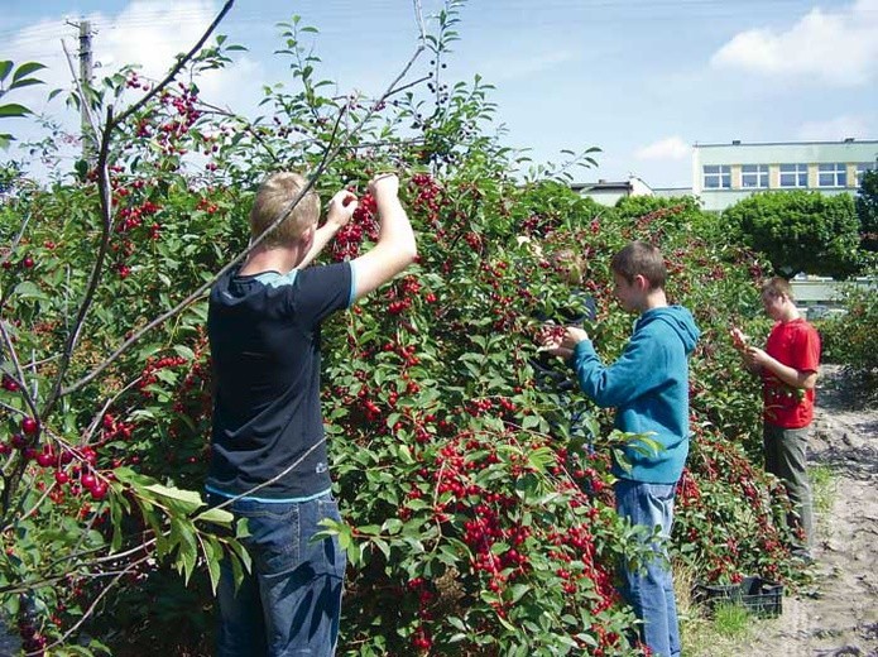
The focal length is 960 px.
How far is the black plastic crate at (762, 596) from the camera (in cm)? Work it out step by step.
Edge pixels: (741, 596), (783, 596)
True span ≈ 20.3 cm
Span in the image = 783 - 741 = 42 px
Depth = focal length · true span / span in the image = 960 · 20.3 / 42 = 464.0 cm
